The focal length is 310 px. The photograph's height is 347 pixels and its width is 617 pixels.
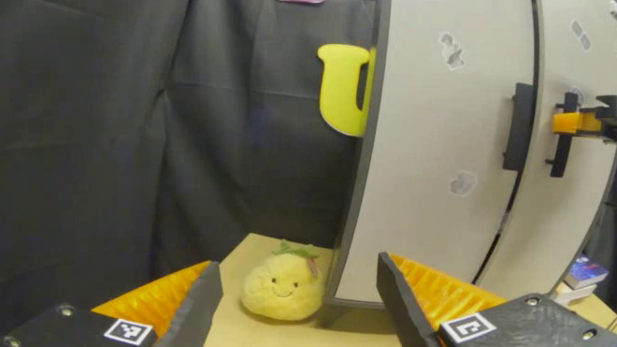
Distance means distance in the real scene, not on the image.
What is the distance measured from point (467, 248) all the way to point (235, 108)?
2.853ft

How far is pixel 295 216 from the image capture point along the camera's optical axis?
1.133 metres

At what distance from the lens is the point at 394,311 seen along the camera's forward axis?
0.404 feet

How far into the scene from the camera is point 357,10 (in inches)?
36.36

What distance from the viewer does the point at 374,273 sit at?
0.546 m

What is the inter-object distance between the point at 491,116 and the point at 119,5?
3.172 ft

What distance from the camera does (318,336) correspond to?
61.5 centimetres

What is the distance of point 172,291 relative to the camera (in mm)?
119

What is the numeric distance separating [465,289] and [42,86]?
790mm

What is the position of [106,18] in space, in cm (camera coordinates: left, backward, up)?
(55.8, -56.8, 44.7)

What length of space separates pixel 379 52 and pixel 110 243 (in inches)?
36.89

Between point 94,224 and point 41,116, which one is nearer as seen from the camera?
point 41,116

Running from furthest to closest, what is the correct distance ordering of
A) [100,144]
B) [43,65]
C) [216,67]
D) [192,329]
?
[216,67] > [100,144] > [43,65] > [192,329]

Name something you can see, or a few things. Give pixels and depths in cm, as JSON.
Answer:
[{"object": "yellow plush toy", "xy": [284, 286], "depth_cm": 62.2}, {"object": "pale grey shoe cabinet", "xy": [447, 82], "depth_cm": 42.0}]

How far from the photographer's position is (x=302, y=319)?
0.666 meters

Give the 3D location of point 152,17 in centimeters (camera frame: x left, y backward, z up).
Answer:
(51.4, -74.9, 55.3)

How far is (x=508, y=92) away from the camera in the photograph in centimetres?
40.4

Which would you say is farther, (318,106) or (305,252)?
(318,106)
